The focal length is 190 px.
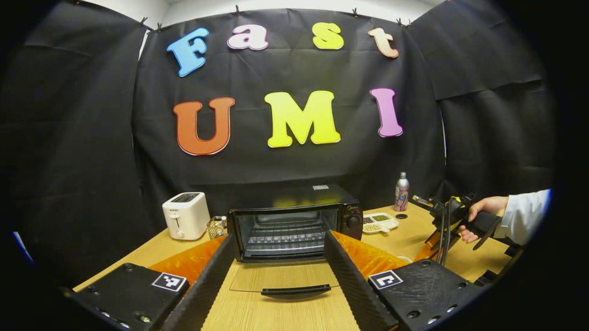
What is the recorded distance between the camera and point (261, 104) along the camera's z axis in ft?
2.629

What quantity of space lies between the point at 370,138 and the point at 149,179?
109.4cm

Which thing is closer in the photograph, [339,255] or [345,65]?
[339,255]

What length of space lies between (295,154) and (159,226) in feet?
2.689

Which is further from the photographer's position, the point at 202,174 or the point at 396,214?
the point at 202,174

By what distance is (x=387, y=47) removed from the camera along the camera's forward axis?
82.9 centimetres

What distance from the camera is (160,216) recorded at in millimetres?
763

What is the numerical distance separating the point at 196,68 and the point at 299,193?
83.5cm

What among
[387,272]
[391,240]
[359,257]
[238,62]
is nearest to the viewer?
[387,272]

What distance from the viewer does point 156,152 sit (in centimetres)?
71.3

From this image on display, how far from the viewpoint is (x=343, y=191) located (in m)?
0.520

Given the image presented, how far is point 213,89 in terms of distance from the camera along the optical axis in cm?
77.0

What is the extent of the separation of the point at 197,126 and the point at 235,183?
1.125 feet

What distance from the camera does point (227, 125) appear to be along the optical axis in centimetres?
78.4

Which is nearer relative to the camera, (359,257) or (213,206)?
(359,257)

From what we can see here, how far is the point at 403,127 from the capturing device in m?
0.855

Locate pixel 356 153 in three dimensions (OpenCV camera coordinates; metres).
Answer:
(0.286, -0.062, 0.834)

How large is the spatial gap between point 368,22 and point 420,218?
126.7 centimetres

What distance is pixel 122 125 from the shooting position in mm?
580

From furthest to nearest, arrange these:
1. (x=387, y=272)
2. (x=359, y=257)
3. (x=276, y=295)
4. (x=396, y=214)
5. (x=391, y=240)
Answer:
(x=396, y=214) > (x=391, y=240) > (x=276, y=295) > (x=359, y=257) > (x=387, y=272)

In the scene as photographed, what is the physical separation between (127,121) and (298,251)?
0.933 meters

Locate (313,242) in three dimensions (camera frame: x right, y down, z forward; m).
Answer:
(0.056, 0.244, 0.487)

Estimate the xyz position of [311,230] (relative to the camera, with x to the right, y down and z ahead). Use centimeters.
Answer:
(5.5, 23.0, 56.1)
